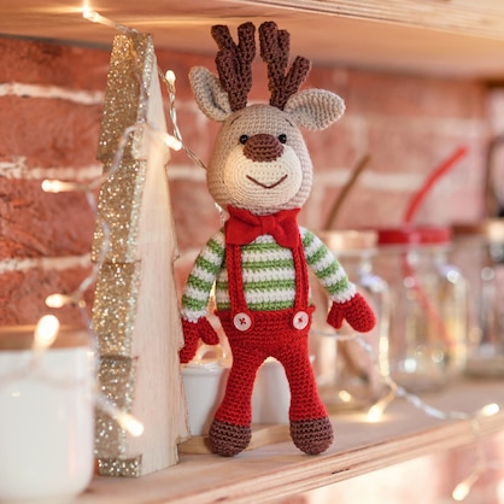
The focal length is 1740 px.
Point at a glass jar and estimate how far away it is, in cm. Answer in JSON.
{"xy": [345, 346], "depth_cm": 142.7}
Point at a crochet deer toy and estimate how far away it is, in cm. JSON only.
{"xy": [263, 239], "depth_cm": 116.3}
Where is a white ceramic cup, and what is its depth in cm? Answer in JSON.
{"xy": [204, 387], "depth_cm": 122.3}
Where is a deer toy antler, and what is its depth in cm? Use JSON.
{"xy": [280, 64], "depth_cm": 117.3}
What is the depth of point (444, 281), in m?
1.58
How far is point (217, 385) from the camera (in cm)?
122.5
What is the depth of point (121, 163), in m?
1.14
